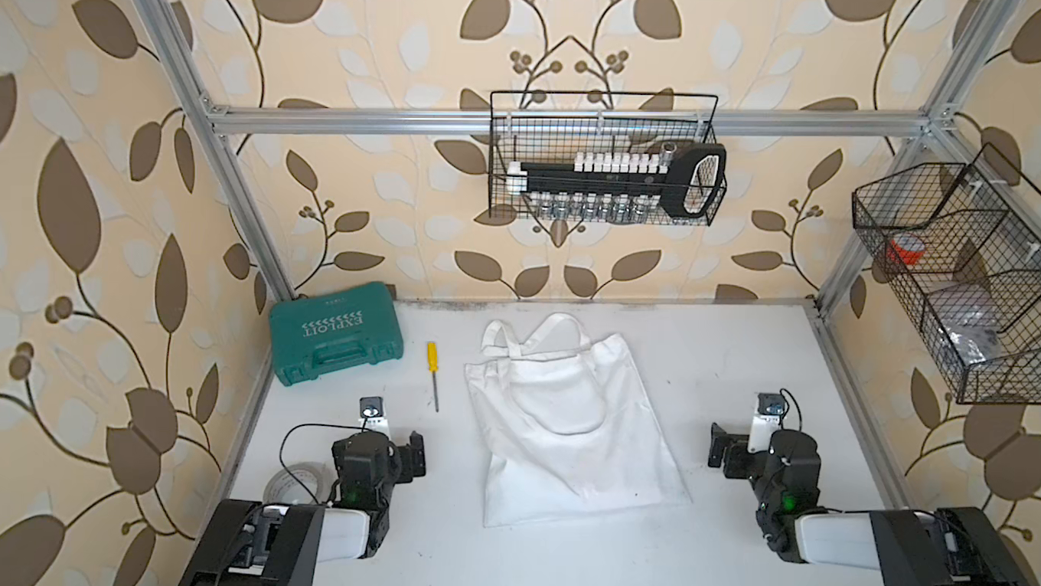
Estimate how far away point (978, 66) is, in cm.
84.9
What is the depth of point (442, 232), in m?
1.12
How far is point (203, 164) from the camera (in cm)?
96.9
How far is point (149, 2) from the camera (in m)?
0.79
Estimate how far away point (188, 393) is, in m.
0.92
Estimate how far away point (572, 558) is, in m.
0.89
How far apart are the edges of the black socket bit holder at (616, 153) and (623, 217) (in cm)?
10.2
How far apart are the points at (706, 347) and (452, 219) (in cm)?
58.1
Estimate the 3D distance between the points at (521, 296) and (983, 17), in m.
0.88
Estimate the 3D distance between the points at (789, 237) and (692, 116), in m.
0.37
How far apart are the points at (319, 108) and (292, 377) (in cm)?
48.0
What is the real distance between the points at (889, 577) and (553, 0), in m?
0.83
